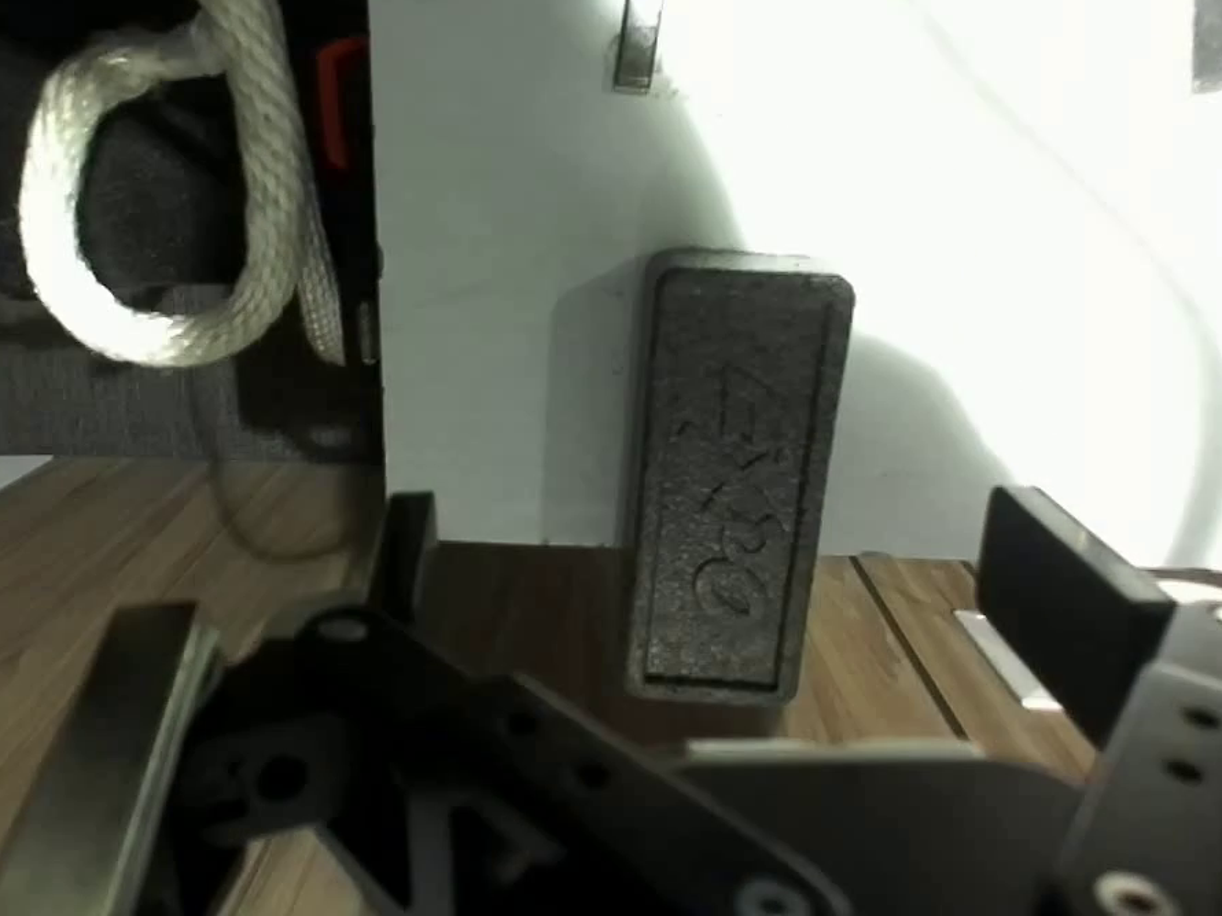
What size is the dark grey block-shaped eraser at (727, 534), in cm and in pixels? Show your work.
Real size ≈ 12.8 cm
Endpoints: (713, 702), (753, 254)
Size in the image = √((753 − 713)² + (702 − 254)²) = 450 px
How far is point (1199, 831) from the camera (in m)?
0.08
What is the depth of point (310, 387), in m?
1.26
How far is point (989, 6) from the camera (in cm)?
25.6
